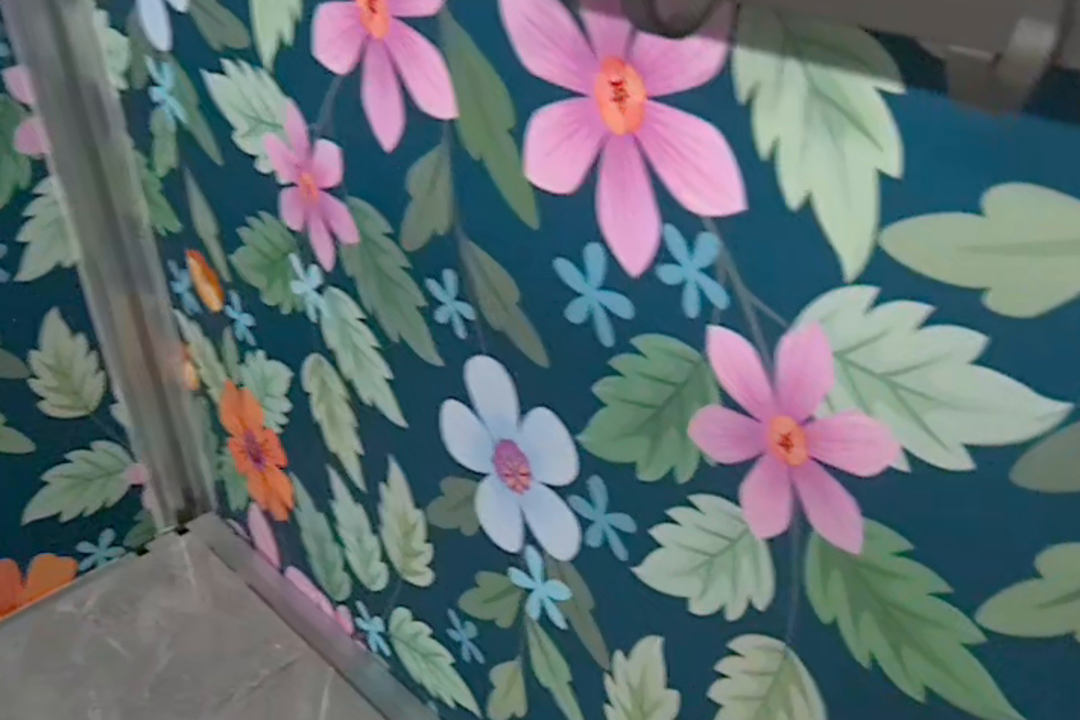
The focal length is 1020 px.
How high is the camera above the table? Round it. 0.43m
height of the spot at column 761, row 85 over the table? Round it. 0.35m
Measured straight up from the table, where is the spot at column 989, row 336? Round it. 0.31m
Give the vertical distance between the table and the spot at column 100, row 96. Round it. 0.27m
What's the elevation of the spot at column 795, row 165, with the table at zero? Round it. 0.34m
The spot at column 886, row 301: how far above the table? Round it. 0.31m
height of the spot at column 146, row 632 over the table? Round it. 0.00m
